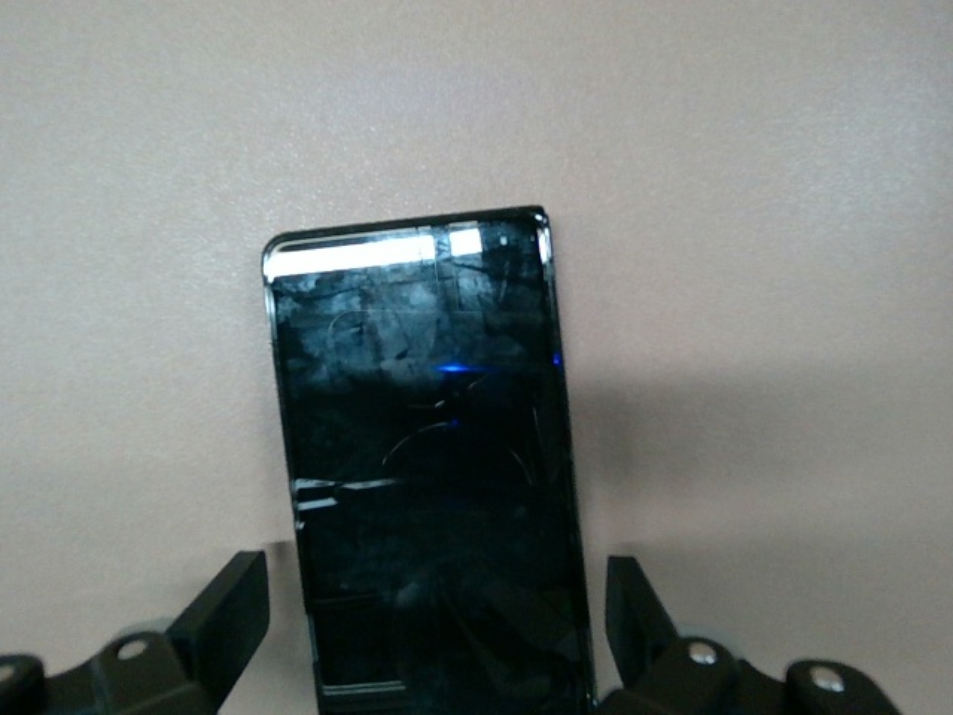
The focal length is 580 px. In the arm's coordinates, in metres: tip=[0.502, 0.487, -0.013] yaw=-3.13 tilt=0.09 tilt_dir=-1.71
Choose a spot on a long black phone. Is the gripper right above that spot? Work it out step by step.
Long black phone: at (425, 464)
Where the gripper would land: (442, 569)
Gap right in the image ≈ -0.003 m
Gap up in the image ≈ 0.034 m
Image right, in the arm's axes = (cos(yaw), sin(yaw)) = (cos(-3.13), sin(-3.13)) = (-1.000, -0.012)
Image up, in the arm's axes = (-sin(yaw), cos(yaw)) = (0.012, -1.000)
Move = gap right × image right + gap up × image up = -0.003 × (-1.000, -0.012) + 0.034 × (0.012, -1.000) = (0.003, -0.034) m
Goal = tip + move = (0.502, 0.487) + (0.003, -0.034) = (0.505, 0.453) m
Distance to move = √(0.003² + (-0.034)²) = 0.034 m
Lined up (within 0.02 m)? 0.034 ≥ 0.02, so no
